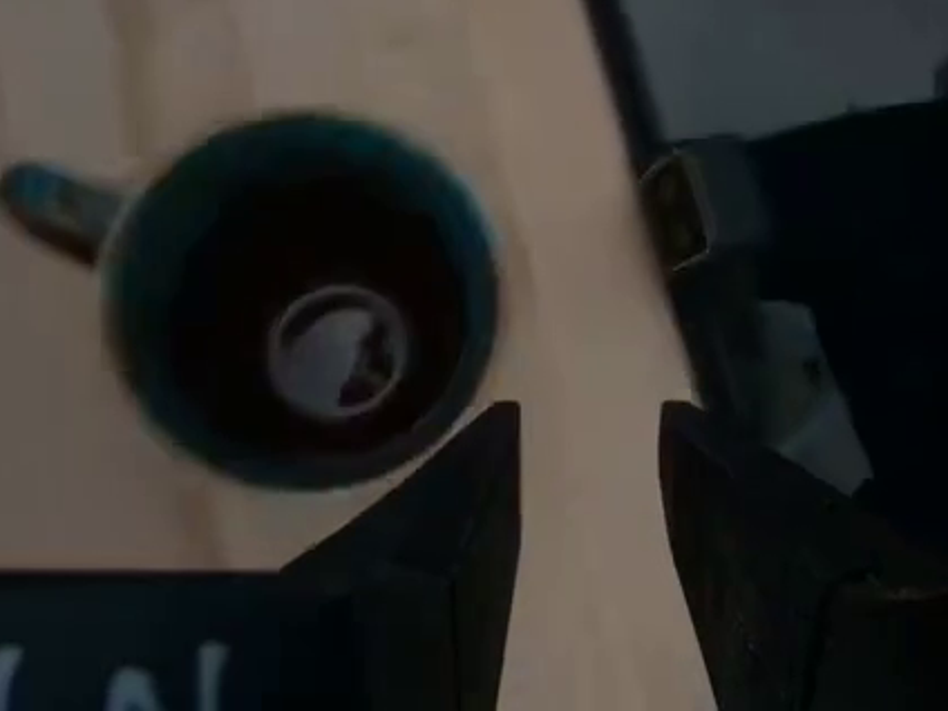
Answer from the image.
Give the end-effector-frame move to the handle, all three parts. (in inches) left by 5.3, up by 0.7, forward by 3.5
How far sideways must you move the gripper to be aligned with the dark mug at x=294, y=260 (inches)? left by 3.6
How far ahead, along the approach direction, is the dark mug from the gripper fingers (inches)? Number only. 5.4
